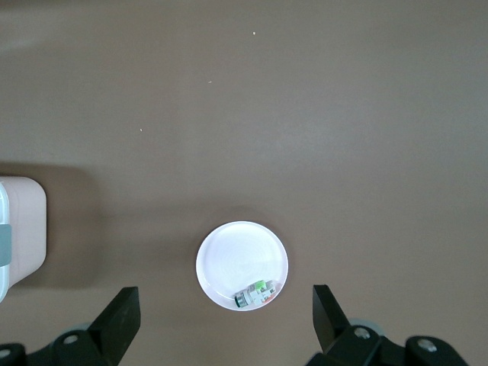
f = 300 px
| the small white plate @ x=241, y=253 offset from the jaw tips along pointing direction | 42.6 cm |
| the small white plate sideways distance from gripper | Right 0.6 cm |
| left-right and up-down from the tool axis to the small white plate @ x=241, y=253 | Right 0.6 cm, then down 13.2 cm |
